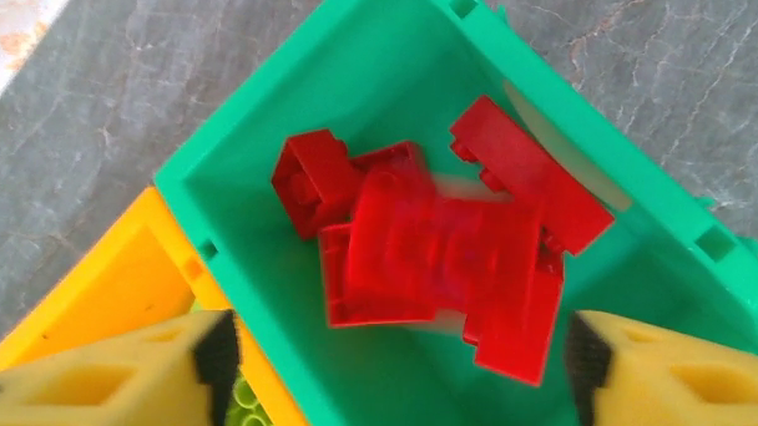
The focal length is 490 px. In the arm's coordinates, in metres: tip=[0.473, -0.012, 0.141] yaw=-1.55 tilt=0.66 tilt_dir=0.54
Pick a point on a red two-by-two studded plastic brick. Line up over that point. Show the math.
Red two-by-two studded plastic brick: pixel (518, 167)
Going straight down, the gripper lands at: (470, 285)
Error right in the picture ≈ 0.012 m
Error up in the picture ≈ 0.038 m
Picture right, in the arm's axes = (cos(yaw), sin(yaw)) = (cos(-1.55), sin(-1.55)) = (0.021, -1.000)
Picture up, in the arm's axes = (-sin(yaw), cos(yaw)) = (1.000, 0.021)
Move = error right · picture right + error up · picture up = 0.012 · (0.021, -1.000) + 0.038 · (1.000, 0.021) = (0.038, -0.011) m
New position = tip + move = (0.473, -0.012) + (0.038, -0.011) = (0.511, -0.023) m
Length of the move = √(0.038² + (-0.011)²) = 0.040 m
Lined up before the move (within 0.02 m)? 0.040 ≥ 0.02, so no
